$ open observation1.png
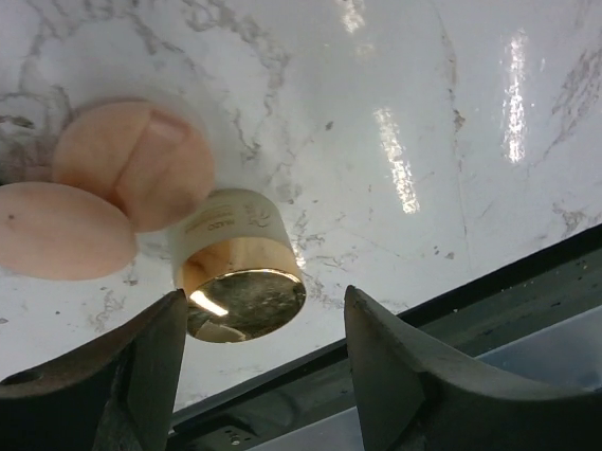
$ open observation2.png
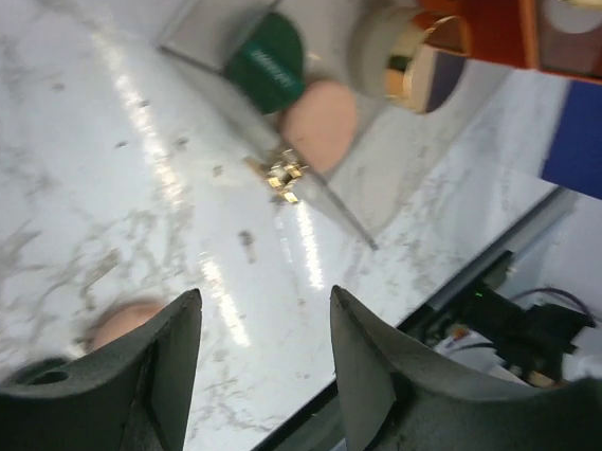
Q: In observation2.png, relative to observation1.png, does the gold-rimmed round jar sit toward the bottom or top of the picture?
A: Top.
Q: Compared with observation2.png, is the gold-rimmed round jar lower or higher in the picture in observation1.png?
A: Lower.
